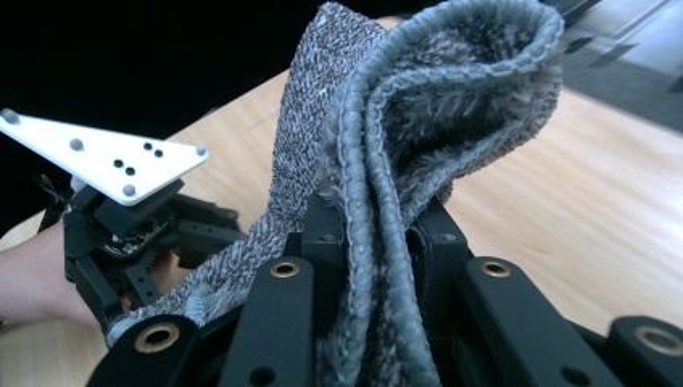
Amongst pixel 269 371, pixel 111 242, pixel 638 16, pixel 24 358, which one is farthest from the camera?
pixel 638 16

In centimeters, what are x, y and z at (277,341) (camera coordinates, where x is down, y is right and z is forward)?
(2.3, -1.0, 5.3)

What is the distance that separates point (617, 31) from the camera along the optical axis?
1467 mm

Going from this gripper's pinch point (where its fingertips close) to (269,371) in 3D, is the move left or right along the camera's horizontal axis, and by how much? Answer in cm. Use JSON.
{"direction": "left", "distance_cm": 1.9}

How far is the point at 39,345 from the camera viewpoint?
308 mm

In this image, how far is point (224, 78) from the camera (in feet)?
1.943

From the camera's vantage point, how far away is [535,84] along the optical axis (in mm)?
78

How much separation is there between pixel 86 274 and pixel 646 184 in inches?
16.44

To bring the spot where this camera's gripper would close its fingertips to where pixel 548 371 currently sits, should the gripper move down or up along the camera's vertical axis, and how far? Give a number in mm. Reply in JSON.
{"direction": "down", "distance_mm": 18}

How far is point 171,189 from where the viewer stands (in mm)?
205

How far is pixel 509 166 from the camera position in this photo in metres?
0.334

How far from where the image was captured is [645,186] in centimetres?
29.7

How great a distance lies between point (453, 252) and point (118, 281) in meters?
0.202

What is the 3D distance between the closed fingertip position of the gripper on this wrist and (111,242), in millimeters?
167

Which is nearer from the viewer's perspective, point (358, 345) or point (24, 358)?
point (358, 345)

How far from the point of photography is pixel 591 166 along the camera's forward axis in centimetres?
31.8

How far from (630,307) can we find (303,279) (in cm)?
28.0

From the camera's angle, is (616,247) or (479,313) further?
(616,247)

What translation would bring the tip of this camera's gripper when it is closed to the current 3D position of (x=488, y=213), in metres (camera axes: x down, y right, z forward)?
(0.011, 0.122, 0.195)

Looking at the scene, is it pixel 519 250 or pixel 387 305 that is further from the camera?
pixel 519 250

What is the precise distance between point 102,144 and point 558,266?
1.034ft

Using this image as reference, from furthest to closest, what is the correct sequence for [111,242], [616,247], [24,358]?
1. [24,358]
2. [616,247]
3. [111,242]

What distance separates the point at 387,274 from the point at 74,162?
0.172 m

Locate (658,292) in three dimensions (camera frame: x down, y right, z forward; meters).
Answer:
(0.070, 0.224, 0.246)

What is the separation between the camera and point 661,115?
1.160m

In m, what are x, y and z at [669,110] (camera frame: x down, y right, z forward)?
(-0.277, 1.101, 1.166)

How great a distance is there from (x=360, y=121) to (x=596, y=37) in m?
1.869
